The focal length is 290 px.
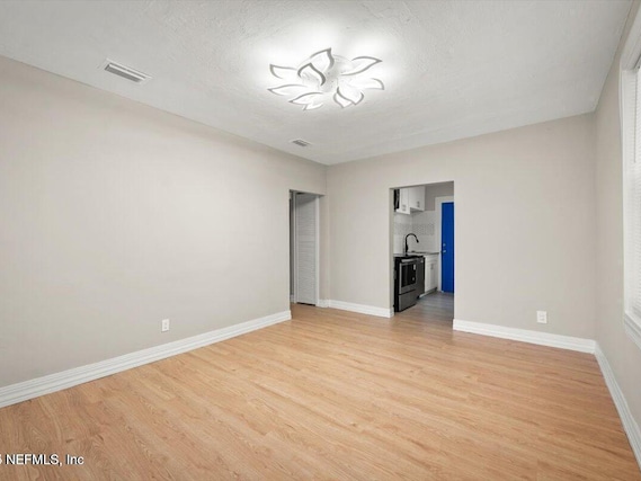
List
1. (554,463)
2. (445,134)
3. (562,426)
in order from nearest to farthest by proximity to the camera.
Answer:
(554,463) < (562,426) < (445,134)

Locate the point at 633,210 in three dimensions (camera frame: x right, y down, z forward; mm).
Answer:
(1925, -187, 1814)

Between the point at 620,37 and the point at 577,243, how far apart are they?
207 cm

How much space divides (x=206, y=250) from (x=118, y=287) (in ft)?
3.26

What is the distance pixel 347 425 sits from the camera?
1.96 metres

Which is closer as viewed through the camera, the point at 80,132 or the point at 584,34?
the point at 584,34

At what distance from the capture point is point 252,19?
6.09 feet

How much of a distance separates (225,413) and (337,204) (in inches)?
153

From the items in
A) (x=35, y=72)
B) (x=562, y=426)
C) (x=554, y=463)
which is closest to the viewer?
(x=554, y=463)

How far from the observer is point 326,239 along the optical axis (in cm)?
549

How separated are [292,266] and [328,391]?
12.2ft

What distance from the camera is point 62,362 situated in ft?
8.12

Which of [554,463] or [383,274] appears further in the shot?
[383,274]

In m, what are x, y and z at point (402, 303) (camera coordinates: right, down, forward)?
(1.44, 1.11, 5.16)

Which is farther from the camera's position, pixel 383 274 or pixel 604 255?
pixel 383 274

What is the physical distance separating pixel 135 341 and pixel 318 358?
6.04 feet

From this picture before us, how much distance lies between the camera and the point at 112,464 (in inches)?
64.1

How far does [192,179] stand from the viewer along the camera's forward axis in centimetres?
342

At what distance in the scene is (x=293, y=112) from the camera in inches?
126

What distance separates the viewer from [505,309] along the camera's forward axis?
370cm

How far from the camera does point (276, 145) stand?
4.34 meters

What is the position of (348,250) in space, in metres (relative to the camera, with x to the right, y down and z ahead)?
(0.50, 0.18, 5.21)

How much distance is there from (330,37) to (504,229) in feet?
10.1
